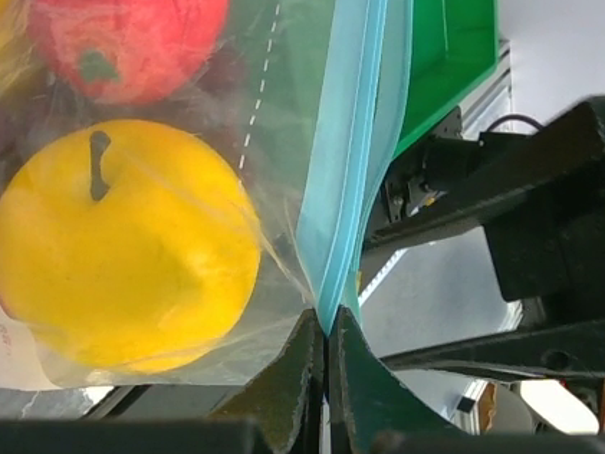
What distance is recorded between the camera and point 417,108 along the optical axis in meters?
0.56

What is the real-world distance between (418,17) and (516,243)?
1.454 feet

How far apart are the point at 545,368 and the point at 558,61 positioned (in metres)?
0.74

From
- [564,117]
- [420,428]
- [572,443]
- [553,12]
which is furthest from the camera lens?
[553,12]

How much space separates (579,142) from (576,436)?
0.18 m

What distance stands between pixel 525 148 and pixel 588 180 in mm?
26

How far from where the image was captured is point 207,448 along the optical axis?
33 millimetres

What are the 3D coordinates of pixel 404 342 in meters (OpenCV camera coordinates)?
(0.131, 0.149, 0.714)

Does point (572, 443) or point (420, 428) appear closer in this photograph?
point (572, 443)

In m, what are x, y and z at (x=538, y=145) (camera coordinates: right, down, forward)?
(0.086, -0.030, 0.201)

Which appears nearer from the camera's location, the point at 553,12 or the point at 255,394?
the point at 255,394

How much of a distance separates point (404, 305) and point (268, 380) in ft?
2.04

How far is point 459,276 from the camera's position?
82.9cm

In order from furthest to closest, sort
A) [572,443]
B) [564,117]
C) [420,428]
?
[564,117] → [420,428] → [572,443]

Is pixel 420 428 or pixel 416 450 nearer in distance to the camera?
pixel 416 450

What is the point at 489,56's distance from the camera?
644 mm

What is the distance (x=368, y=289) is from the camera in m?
0.61

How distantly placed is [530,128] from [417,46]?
379mm

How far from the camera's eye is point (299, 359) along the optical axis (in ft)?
0.34

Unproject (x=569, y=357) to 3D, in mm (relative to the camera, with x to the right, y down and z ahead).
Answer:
(94, 46, 192)

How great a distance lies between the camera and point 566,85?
82.9 cm

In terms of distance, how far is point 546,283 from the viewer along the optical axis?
22.3 centimetres

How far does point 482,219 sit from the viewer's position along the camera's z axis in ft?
0.76
